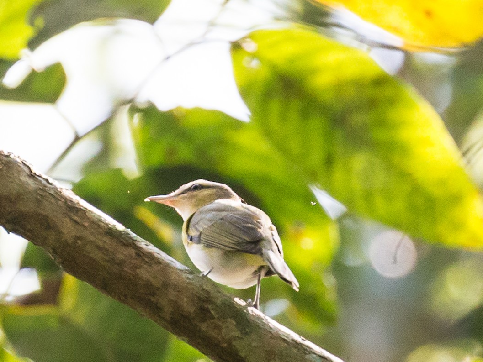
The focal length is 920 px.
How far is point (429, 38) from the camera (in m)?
0.43
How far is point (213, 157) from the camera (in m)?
0.46
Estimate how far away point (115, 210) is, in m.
0.46
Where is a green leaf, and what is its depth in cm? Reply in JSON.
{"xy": [359, 137], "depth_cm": 44.9}
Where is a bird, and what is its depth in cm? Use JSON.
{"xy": [228, 236], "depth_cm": 44.7}
